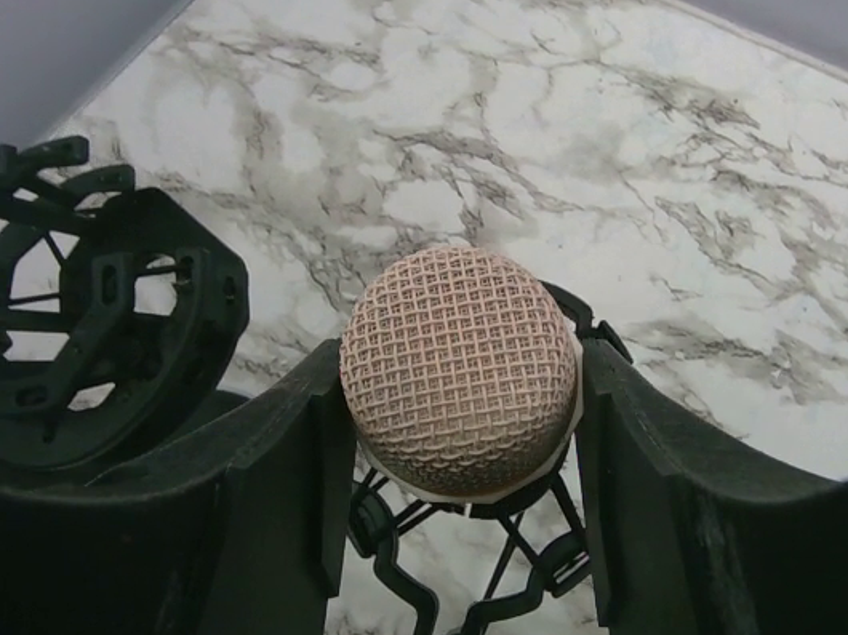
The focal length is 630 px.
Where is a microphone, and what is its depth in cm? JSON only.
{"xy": [458, 349], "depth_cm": 12.0}
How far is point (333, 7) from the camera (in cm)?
49.9
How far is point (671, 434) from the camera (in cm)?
8.7
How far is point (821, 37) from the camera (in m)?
0.469
